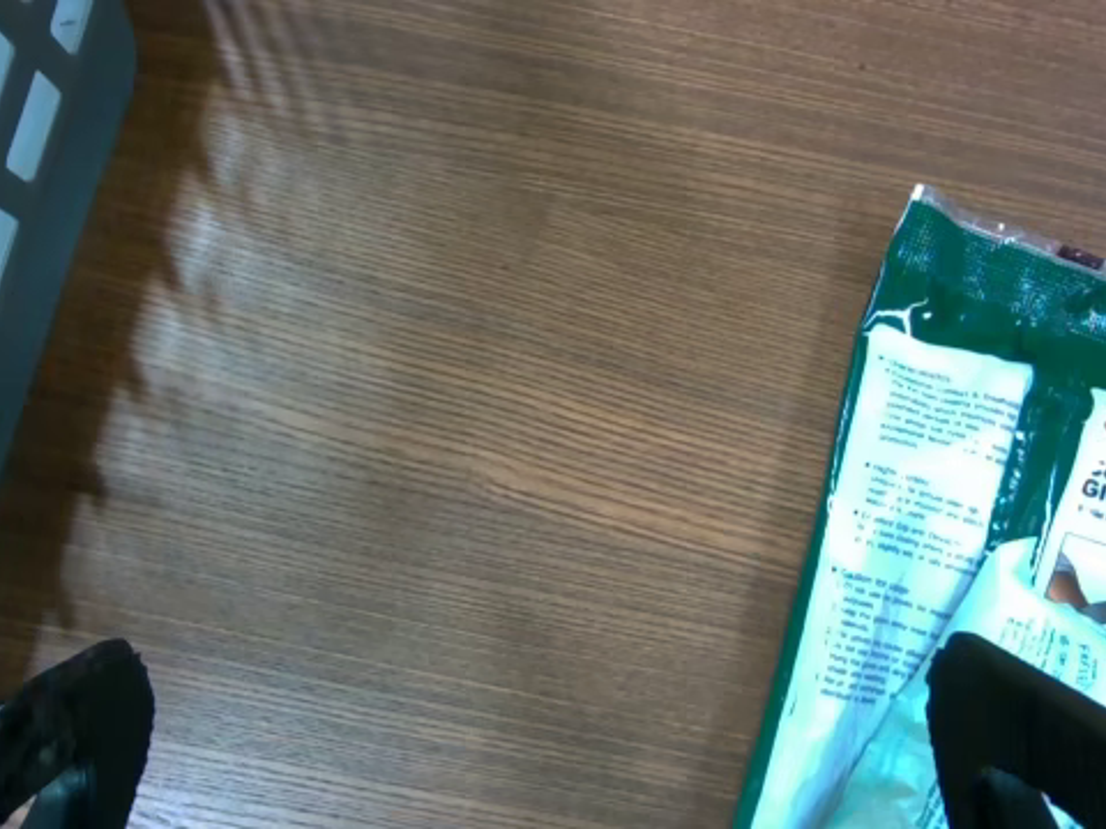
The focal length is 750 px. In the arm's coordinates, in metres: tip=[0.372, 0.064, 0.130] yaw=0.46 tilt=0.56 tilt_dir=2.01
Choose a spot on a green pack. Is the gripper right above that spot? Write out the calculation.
Green pack: at (1054, 401)
Spot straight below the gripper: (523, 570)
Error right in the image ~ 0.163 m
Error up in the image ~ 0.054 m
Image right, in the arm's axes = (cos(yaw), sin(yaw)) = (cos(0.46), sin(0.46)) = (0.896, 0.444)
Image up, in the arm's axes = (-sin(yaw), cos(yaw)) = (-0.444, 0.896)
Move = error right * image right + error up * image up = 0.163 * (0.896, 0.444) + 0.054 * (-0.444, 0.896) = (0.122, 0.121) m
Goal = tip + move = (0.372, 0.064) + (0.122, 0.121) = (0.494, 0.185) m
Distance to move = sqrt(0.122**2 + 0.121**2) = 0.172 m
Lined up (within 0.02 m)? 0.172 >= 0.02, so no
